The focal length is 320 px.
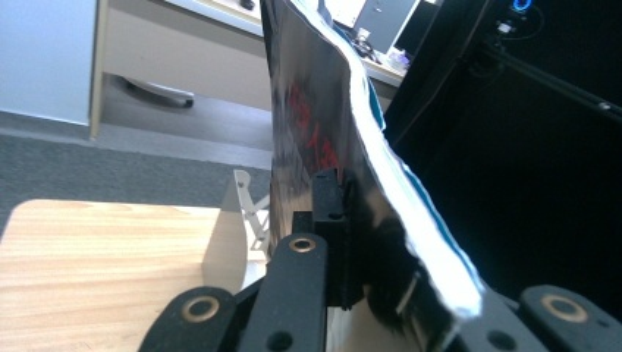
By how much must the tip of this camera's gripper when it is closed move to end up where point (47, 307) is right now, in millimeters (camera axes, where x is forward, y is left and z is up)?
(221, 289, -131)

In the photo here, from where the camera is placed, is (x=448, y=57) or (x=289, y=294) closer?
(x=289, y=294)

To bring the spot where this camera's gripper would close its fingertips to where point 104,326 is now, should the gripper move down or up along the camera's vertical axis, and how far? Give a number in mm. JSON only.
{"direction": "down", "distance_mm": 156}

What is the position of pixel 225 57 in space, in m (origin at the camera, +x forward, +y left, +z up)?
(1.439, 0.392, 0.536)

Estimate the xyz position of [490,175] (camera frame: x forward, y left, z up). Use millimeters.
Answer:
(1398, -789, 4)

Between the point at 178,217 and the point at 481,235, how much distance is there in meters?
1.32

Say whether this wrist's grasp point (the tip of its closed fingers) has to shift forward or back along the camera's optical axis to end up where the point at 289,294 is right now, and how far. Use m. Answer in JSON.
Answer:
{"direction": "back", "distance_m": 0.056}

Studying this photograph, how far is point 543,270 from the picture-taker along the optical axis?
117.1 cm

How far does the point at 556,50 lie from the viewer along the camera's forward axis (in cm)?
120.7

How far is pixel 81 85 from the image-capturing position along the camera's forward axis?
129.3 cm

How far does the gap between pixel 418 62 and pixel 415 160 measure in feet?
1.69

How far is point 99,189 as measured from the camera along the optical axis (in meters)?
1.25

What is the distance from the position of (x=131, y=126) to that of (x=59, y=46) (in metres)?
0.52

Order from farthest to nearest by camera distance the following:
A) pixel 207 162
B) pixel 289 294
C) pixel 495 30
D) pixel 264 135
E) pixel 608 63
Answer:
pixel 264 135 → pixel 207 162 → pixel 495 30 → pixel 608 63 → pixel 289 294

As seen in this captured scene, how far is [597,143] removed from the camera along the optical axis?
108.0 centimetres

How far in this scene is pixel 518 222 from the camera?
1.27m

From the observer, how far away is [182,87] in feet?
4.81

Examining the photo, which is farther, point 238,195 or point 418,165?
point 418,165

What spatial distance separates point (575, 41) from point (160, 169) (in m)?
1.77

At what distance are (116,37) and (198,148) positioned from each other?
2.151 ft

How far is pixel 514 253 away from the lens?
126.8 centimetres

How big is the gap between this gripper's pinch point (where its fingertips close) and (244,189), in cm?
28.4

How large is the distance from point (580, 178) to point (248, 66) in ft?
4.61

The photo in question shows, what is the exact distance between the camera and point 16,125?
1.31 m

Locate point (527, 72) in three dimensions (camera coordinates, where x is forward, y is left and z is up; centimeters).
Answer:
(127.3, -87.0, 41.8)

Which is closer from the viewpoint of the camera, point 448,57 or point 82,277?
point 82,277

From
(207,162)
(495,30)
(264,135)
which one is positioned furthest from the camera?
(264,135)
